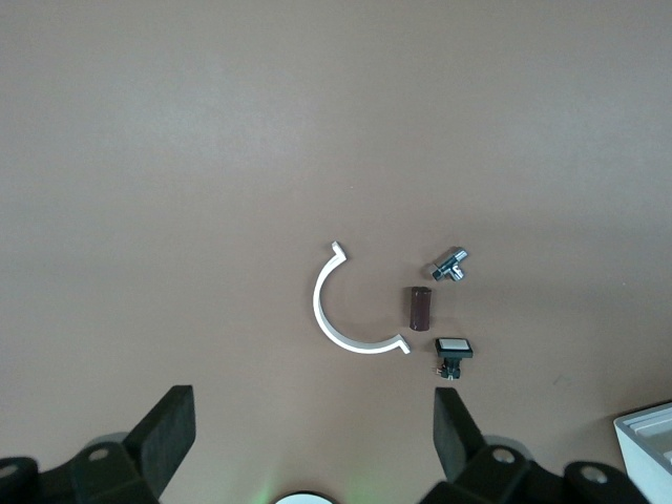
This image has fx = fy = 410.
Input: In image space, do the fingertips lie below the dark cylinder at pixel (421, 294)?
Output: Yes.
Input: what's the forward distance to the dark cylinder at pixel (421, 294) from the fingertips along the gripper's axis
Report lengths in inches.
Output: Around 16.6 in forward.
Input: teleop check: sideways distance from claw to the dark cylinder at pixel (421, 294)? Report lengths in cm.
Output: That's 12.8 cm to the right.
